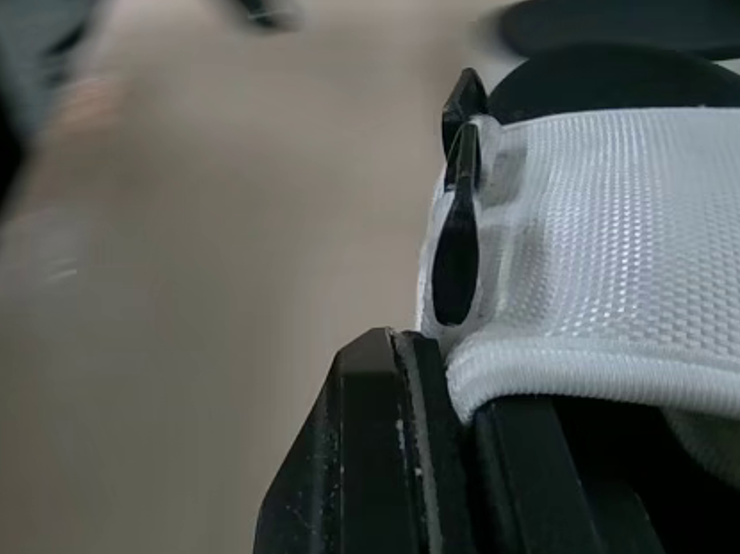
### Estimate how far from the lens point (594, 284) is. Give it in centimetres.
7.0 cm

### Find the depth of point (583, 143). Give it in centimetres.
10.3 cm

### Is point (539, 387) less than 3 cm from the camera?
no

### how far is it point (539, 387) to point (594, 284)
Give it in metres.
0.014 m

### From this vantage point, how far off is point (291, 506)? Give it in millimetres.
61 mm

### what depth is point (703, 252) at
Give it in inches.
2.9 in

